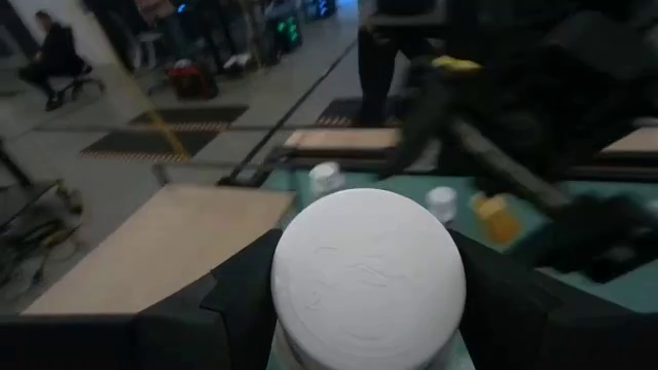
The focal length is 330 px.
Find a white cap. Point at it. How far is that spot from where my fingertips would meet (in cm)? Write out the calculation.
Where the fingertips would meet: at (362, 246), depth ≈ 11.0 cm
White cap: at (442, 195), depth ≈ 45.1 cm
Ahead = object depth − fingertip depth = 45.1 − 11.0 = 34.1 cm
Right of the fingertips ≈ 14.0 cm
Down from the fingertips ≈ -0.9 cm
Total distance = √(ahead² + right² + down²) = √(34.1² + 14.0² + (-0.9)²) = 36.9 cm
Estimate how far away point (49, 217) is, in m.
2.517
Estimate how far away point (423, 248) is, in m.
0.083
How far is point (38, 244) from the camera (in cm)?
227.5
